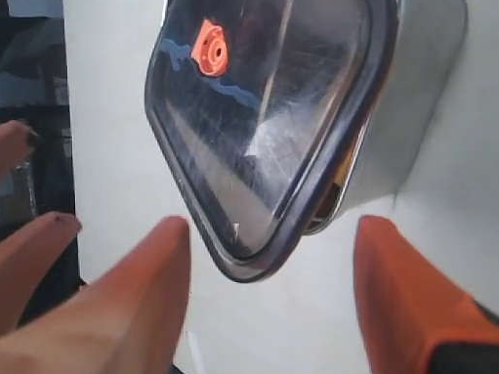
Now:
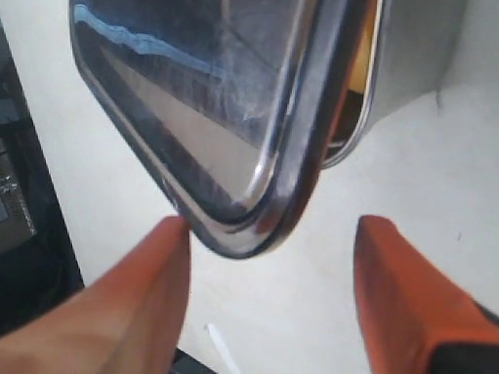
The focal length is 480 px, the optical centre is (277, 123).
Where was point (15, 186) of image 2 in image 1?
[27, 164]
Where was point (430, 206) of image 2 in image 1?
hidden
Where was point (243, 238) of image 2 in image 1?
[243, 270]
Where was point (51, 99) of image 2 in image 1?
[94, 104]
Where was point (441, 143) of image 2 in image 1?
hidden
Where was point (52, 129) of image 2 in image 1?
[87, 129]
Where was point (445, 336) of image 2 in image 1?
on the gripper
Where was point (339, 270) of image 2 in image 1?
[305, 306]
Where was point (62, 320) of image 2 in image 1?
on the gripper
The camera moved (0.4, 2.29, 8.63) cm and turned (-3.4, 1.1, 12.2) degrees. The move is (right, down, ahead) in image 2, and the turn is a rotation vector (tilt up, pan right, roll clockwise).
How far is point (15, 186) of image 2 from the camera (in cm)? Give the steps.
Match in image 1: (27, 164)
Lens distortion: small
With the camera's turn undone = (27, 164) rotated by (3.4, -1.1, -12.2) degrees = (28, 189)
Shift in x = 28 - 15 = 13 px
Pixels from centre = 28 - 277 = -249 px
Depth = (focal length * move right - pixels from centre * move ahead) / shift = (480 * 0.4 - (-249) * 8.63) / 13 = (192 - (-2148.87)) / 13 = 2340.87 / 13 = 180.1 cm
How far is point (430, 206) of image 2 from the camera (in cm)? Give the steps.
Match in image 1: hidden, so can't triangulate
Depth: about 20.8 cm
